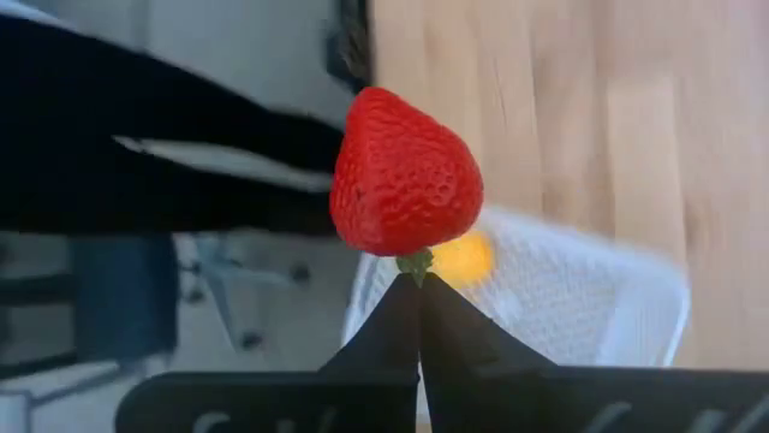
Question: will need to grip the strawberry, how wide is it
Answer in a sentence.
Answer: The strawberry measures 35 mm across.

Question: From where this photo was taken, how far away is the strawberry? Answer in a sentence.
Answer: The range from the camera to the strawberry is 85 mm.

